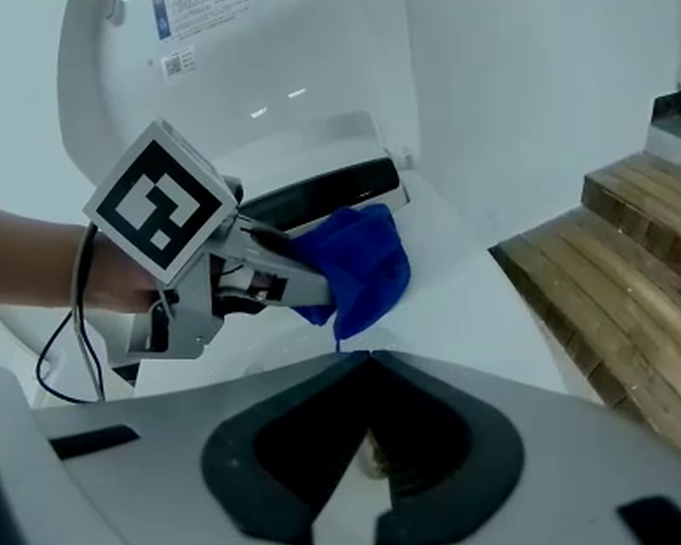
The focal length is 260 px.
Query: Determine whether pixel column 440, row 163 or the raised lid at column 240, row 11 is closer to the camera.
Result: raised lid at column 240, row 11
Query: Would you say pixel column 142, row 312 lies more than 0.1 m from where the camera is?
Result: Yes
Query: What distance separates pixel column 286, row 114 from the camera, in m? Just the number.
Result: 0.295
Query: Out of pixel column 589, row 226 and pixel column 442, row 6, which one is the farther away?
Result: pixel column 589, row 226
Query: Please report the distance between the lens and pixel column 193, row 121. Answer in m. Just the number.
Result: 0.289
